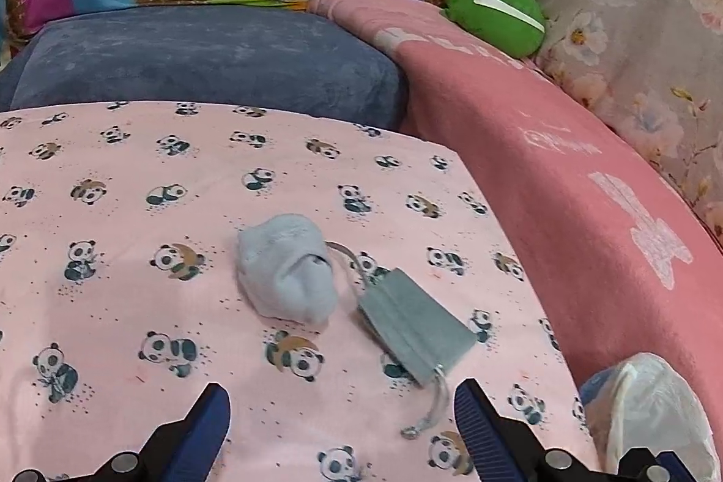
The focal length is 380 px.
In the robot's view, is the light blue balled sock narrower than 99 mm?
=> Yes.
Moving the light blue balled sock so it sits at the blue cushion at (278, 59): farther from the camera, or closer to the camera?
=> farther
The light blue balled sock stays where it is. Does the blue cushion at (278, 59) need to move up or down in the image to get there?
=> down
